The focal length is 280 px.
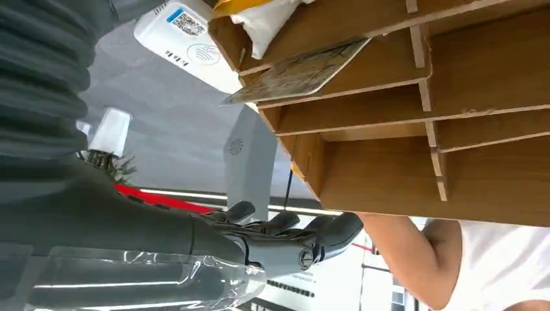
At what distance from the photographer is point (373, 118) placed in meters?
0.168

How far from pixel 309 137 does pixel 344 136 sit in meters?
0.035

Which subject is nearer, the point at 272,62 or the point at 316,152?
the point at 272,62

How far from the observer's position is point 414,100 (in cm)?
15.8

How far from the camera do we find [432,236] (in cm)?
70.4

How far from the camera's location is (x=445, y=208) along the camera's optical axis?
0.198 metres

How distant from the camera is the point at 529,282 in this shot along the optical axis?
0.615m

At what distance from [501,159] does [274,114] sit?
0.530 feet

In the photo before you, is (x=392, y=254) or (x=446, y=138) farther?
(x=392, y=254)

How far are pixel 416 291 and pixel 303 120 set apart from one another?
66.0cm

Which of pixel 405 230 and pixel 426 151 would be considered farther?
pixel 405 230

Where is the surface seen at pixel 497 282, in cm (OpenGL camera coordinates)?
(49.9, -28.2, -62.3)

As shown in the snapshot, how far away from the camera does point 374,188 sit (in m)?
0.230

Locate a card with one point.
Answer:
(295, 74)

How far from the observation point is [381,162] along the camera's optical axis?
0.235 m

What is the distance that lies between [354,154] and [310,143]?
1.62 inches

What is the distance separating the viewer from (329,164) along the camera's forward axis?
25.8 cm

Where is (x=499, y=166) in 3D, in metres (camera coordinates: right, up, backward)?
(0.154, -0.006, -0.191)
